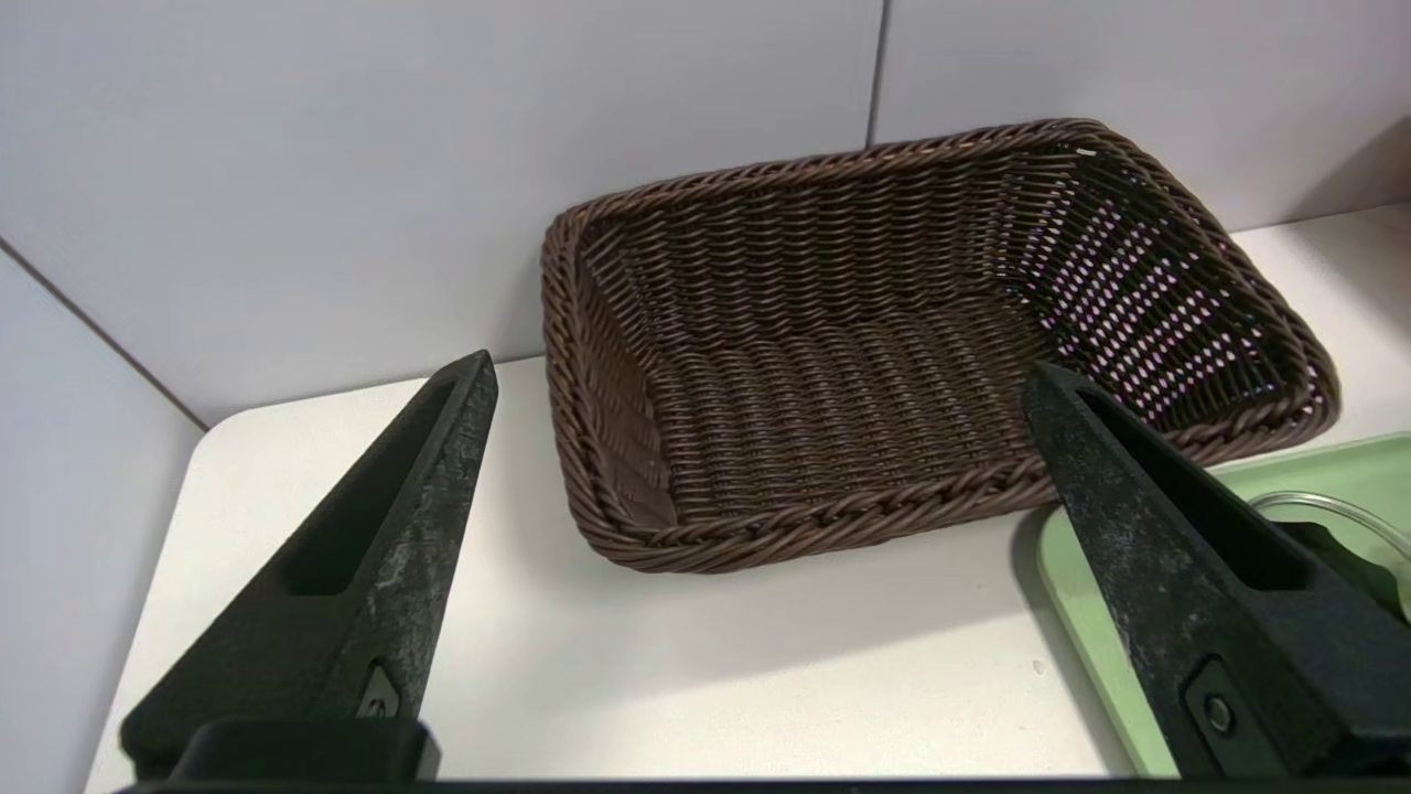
How long is the brown basket at (810,307) at its longest point?
11.7 inches
How much distance separates the camera from the brown basket at (810,307)?
16.0 inches
